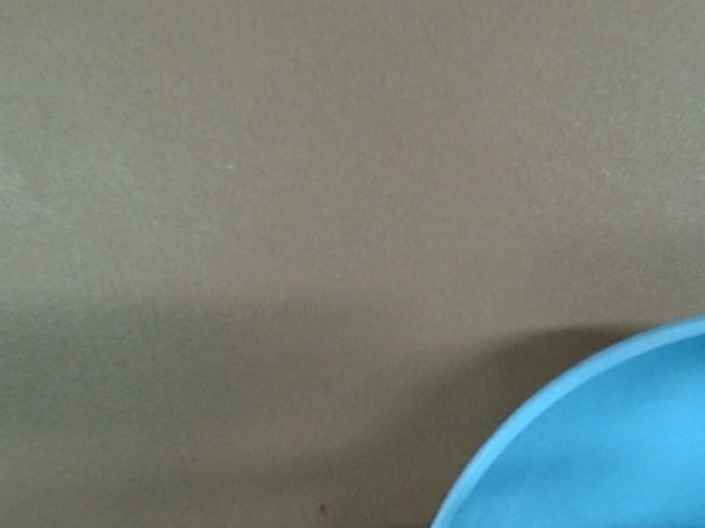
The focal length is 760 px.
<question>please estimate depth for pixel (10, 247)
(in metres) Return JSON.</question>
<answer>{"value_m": 0.195}</answer>
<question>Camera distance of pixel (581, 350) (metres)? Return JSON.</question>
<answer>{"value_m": 0.178}</answer>
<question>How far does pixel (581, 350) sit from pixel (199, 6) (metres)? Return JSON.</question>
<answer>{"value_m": 0.122}</answer>
